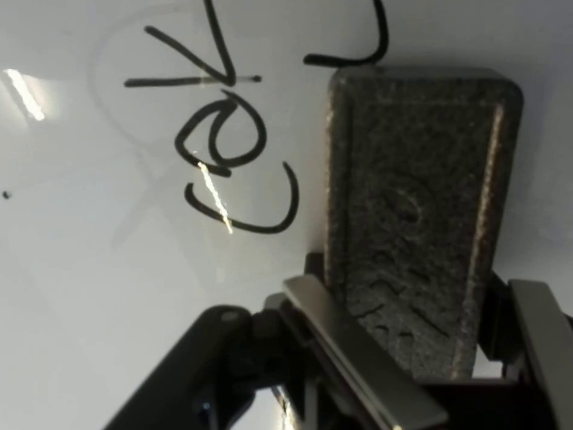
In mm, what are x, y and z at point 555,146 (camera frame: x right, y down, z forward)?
(90, -23, 144)

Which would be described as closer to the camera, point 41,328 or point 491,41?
point 491,41

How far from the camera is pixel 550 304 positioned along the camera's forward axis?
0.378 feet

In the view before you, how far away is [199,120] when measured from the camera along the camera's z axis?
0.487 ft

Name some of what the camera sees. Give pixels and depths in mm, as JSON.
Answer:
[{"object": "black markings", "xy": [182, 82], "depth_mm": 144}, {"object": "dark grey felt duster", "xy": [418, 171], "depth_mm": 118}]

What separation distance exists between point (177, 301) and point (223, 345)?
0.273 feet

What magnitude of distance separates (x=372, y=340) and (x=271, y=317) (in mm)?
35

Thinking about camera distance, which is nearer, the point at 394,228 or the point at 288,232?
the point at 394,228

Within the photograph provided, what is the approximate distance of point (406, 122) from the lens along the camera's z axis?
0.11 metres

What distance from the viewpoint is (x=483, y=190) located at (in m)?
0.12

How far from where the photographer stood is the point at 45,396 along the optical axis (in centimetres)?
20.4

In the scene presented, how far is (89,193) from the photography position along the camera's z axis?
16.2cm

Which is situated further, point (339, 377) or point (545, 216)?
point (545, 216)

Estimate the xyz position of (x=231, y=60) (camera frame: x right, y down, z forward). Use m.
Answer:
(-0.017, -0.048, 0.140)

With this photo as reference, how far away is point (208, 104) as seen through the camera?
146 millimetres

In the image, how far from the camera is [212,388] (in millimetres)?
90

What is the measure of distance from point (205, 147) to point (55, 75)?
0.05 meters

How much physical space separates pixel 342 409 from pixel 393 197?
5.8 cm
